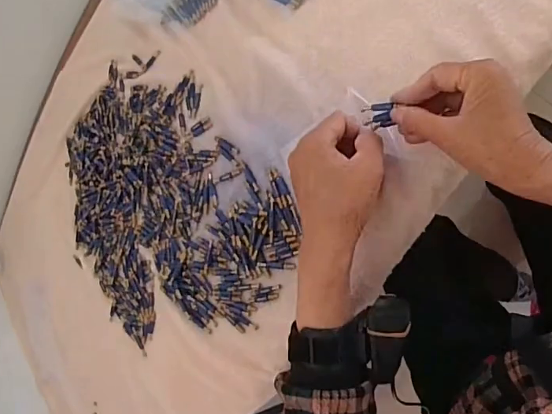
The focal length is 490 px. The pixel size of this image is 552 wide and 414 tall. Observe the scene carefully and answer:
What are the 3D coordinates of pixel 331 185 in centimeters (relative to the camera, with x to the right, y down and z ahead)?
(4.0, -1.5, 34.7)

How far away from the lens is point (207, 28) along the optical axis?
1.827 feet

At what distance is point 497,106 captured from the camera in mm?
287

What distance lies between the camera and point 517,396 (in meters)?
0.373

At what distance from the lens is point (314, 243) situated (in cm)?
35.7

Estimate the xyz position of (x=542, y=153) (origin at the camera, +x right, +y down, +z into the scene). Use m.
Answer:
(0.171, -0.033, 0.278)

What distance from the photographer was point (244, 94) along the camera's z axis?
0.507 metres

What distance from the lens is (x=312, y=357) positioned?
0.352 metres

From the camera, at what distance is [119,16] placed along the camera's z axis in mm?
693

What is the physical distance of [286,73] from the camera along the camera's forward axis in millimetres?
472

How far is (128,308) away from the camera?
62.9 cm

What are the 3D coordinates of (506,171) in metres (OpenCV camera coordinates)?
(0.148, -0.022, 0.287)

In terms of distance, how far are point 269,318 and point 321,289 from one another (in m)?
0.147
